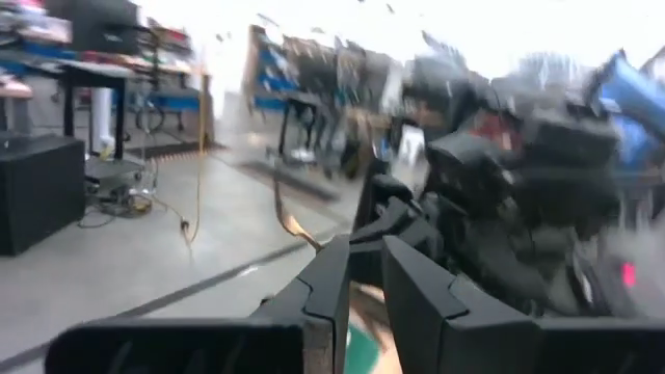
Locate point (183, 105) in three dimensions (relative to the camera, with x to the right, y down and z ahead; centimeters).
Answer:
(-202.4, -113.0, 445.9)

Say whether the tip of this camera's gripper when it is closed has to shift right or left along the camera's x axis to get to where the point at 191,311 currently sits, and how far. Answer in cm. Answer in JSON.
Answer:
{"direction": "left", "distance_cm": 78.0}

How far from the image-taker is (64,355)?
0.035 meters

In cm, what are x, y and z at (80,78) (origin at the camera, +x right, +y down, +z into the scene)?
(-196.5, -86.2, 256.5)

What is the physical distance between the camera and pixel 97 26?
96.68 inches

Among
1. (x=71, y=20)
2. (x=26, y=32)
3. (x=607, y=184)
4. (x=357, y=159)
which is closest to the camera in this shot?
(x=607, y=184)

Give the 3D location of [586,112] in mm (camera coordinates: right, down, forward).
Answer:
(187, -58, 248)

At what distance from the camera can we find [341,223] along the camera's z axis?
3.307 m

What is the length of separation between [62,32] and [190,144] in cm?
209.0

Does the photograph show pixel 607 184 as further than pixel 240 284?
No

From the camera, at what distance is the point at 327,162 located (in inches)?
195.75

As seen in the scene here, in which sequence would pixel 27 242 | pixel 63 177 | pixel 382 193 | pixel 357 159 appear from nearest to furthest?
pixel 382 193
pixel 27 242
pixel 63 177
pixel 357 159

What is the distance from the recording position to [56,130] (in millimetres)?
2748

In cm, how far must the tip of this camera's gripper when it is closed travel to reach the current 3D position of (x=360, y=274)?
12.2

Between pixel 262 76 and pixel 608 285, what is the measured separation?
17.064ft

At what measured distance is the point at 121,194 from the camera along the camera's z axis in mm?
2804

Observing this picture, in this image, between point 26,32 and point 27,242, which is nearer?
point 27,242

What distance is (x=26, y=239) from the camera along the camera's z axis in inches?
75.21

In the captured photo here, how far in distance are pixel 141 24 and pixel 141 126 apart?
50.71 inches

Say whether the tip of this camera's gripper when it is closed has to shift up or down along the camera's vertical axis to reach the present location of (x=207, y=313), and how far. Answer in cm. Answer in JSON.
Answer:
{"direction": "down", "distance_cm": 64.3}

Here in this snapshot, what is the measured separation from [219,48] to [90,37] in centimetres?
283.3

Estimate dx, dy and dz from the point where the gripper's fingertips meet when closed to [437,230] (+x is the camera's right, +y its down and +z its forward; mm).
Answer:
(66, 11, 141)

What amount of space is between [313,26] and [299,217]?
3.246m

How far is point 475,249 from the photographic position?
230 millimetres

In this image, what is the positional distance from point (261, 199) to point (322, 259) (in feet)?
11.240

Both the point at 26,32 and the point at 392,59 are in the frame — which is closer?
the point at 26,32

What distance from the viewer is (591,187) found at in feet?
0.764
